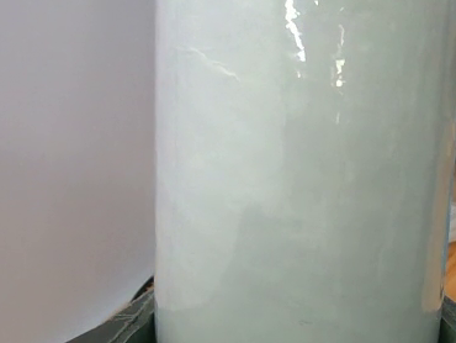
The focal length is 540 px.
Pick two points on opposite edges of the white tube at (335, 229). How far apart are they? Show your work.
Real size ~ 5.5 cm
Endpoints: (157, 229), (447, 229)
Size in the image = 447 - 157 = 290 px
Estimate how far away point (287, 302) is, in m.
0.092
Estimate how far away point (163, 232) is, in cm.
10.1
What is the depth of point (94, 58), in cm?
62.0
